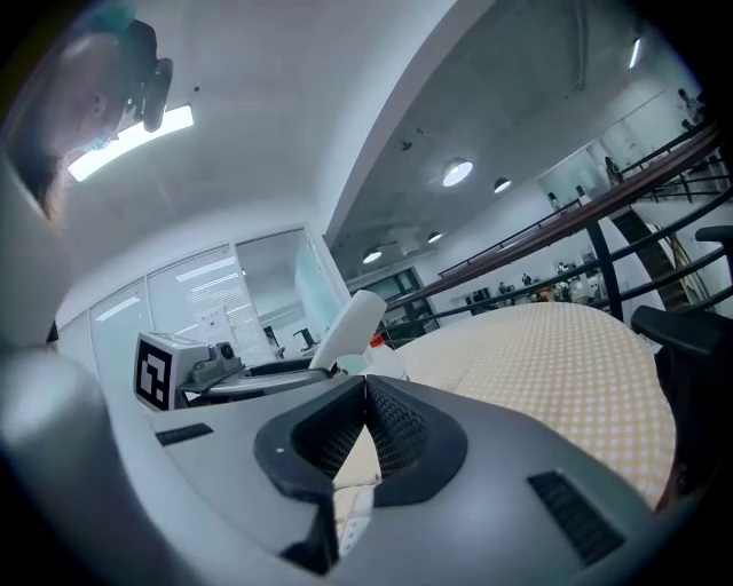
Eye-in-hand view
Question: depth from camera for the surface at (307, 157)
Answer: 197 cm

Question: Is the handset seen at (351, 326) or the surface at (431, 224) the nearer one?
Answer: The handset seen at (351, 326)

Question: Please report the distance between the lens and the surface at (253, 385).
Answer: 11 cm

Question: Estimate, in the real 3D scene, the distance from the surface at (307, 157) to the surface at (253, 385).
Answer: 278 cm

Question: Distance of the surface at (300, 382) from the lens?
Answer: 11 cm

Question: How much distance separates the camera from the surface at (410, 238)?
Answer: 527 cm

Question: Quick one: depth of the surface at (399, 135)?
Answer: 218 cm

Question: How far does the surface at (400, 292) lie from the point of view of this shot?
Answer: 608 cm

